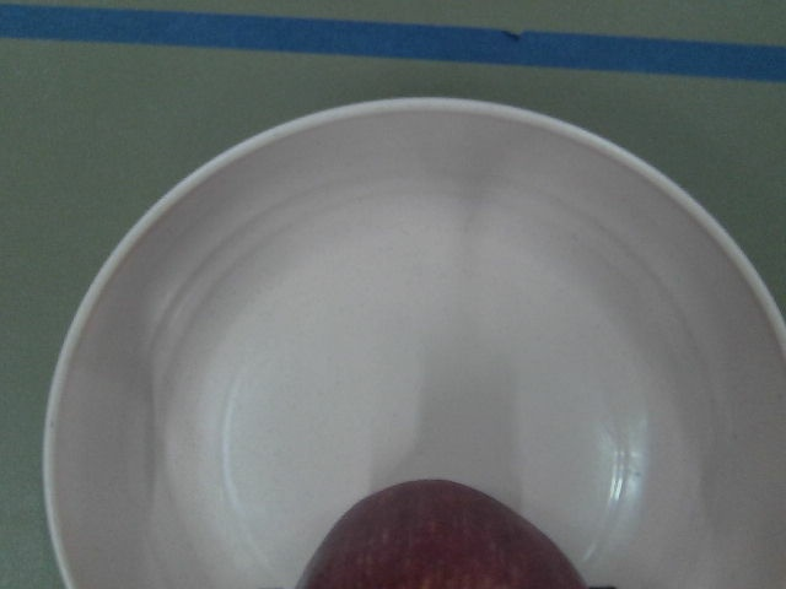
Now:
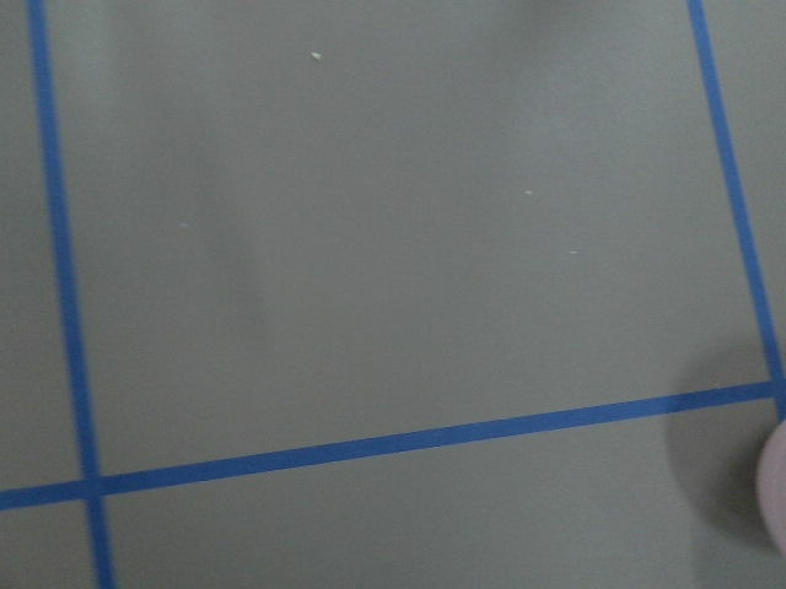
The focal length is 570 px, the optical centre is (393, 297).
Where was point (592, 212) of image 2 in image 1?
out of view
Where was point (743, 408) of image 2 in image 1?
out of view
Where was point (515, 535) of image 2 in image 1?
out of view
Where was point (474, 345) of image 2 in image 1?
out of view
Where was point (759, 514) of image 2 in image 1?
out of view
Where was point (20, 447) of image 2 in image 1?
out of view
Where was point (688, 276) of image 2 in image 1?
out of view
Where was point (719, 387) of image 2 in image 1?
out of view
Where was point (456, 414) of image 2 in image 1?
out of view
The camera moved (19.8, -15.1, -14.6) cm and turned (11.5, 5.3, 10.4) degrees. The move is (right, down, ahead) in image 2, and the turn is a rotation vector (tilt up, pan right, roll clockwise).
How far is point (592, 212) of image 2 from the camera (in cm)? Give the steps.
Match in image 1: out of view, so can't triangulate
Depth by eye ≈ 36.1 cm
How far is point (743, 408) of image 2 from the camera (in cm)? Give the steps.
Match in image 1: out of view, so can't triangulate
Depth by eye ≈ 35.4 cm
